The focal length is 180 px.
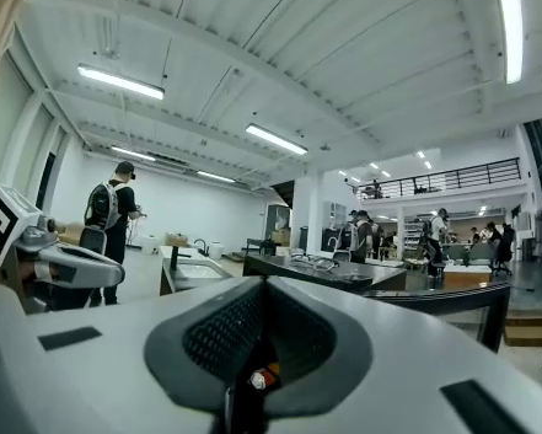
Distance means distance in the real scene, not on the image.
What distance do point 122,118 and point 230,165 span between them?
10.524 feet

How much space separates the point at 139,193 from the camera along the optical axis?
4802mm

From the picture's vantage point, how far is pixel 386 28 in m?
1.003

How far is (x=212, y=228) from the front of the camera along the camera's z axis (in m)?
5.594

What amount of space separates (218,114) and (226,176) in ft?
8.203

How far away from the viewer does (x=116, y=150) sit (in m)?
4.541

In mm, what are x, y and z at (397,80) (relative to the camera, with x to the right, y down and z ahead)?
(1545, -1568, 1589)

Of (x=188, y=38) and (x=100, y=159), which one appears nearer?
(x=188, y=38)

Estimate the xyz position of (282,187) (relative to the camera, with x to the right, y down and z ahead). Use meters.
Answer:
(0.304, -0.802, 5.007)

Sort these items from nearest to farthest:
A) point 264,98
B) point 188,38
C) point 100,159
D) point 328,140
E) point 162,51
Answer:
1. point 188,38
2. point 162,51
3. point 264,98
4. point 328,140
5. point 100,159

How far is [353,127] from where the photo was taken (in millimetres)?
2607

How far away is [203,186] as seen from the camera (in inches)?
217.14

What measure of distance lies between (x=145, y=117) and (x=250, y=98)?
218.8 centimetres

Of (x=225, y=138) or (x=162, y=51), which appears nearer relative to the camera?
(x=162, y=51)

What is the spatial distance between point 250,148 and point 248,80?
1984 millimetres

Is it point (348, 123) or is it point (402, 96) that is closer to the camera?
point (402, 96)

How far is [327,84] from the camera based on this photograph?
6.216 ft

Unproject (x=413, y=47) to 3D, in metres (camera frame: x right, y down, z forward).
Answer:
(1.459, -1.617, 1.098)

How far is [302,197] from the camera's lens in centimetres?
476.0

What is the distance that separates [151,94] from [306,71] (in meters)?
2.130

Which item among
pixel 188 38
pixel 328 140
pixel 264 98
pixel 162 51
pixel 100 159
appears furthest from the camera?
pixel 100 159

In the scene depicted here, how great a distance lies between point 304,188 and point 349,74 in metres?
3.231

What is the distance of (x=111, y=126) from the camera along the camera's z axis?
142.45 inches
